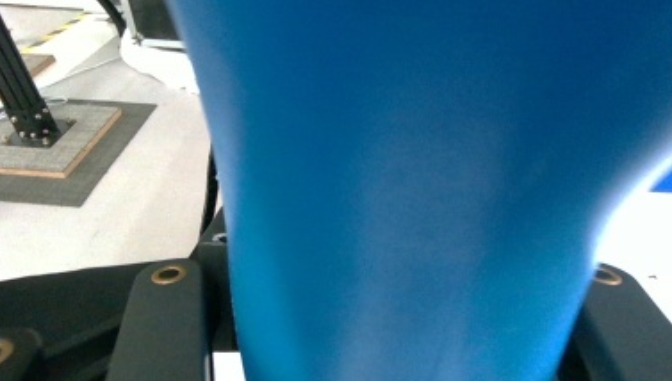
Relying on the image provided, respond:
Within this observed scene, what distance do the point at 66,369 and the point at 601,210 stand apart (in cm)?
8.3

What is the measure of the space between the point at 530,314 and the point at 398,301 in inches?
0.80

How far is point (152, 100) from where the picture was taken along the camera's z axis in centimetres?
157.9

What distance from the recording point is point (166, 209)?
1.125 m

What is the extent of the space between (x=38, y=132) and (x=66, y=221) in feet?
1.481

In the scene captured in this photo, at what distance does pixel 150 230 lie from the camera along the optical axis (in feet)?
3.479

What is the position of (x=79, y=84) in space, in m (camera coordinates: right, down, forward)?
(-1.131, -0.468, 1.654)

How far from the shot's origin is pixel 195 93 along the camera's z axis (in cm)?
163.0

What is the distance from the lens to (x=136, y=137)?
1.379 meters

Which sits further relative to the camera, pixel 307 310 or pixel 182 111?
pixel 182 111

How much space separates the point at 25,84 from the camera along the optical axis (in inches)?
47.39

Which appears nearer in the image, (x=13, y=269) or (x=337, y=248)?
(x=337, y=248)

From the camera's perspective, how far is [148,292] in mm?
72

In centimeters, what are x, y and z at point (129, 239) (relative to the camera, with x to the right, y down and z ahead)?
(-56.2, 13.3, 103.4)

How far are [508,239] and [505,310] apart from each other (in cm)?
1.4

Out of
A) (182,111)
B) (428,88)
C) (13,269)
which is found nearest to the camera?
(428,88)

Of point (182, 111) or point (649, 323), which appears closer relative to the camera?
point (649, 323)

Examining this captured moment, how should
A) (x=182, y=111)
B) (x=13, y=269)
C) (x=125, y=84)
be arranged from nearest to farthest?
1. (x=13, y=269)
2. (x=182, y=111)
3. (x=125, y=84)

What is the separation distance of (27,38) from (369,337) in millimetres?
2683

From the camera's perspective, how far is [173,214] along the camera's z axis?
3.645 feet

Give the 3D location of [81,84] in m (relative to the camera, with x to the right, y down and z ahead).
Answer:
(-1.123, -0.468, 1.654)

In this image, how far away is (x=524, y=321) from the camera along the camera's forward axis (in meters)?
0.058
